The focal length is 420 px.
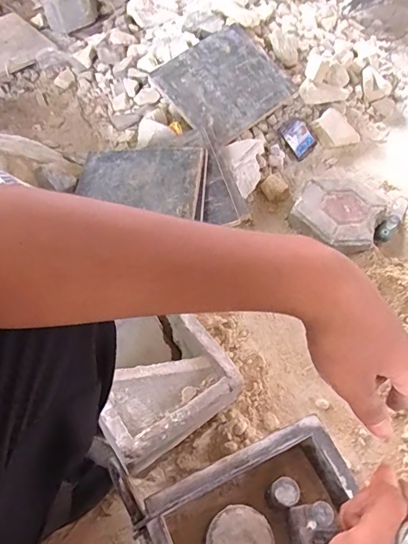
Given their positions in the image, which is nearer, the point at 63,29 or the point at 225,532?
the point at 225,532

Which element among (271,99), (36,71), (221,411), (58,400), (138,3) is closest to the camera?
(58,400)

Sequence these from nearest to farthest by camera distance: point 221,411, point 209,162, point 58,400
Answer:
point 58,400
point 221,411
point 209,162

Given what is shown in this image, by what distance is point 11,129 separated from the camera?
1004 mm

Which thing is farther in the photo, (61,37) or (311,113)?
(61,37)

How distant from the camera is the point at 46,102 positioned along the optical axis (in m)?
1.099

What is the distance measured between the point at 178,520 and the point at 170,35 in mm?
1123

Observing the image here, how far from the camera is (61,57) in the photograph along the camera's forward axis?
114.7 centimetres

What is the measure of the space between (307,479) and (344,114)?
0.864 m

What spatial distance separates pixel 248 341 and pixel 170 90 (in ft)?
1.973

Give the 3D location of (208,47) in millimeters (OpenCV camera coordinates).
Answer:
(10, -536, 1013)

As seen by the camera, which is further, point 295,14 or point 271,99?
point 295,14

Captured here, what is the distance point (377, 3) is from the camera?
4.737 ft

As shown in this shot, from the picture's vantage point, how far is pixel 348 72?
112.5 cm

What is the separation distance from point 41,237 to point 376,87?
44.20 inches

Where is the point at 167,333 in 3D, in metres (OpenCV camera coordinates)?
(-0.061, 0.100, 0.697)

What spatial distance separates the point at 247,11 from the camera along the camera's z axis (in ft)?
3.657

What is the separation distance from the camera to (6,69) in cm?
112.8

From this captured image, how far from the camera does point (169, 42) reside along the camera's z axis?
1.100 metres

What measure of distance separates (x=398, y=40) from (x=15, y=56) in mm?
1167

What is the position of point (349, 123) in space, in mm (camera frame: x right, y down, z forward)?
(355, -363, 1040)

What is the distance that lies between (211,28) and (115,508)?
1081mm

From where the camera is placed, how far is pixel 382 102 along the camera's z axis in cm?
115.1
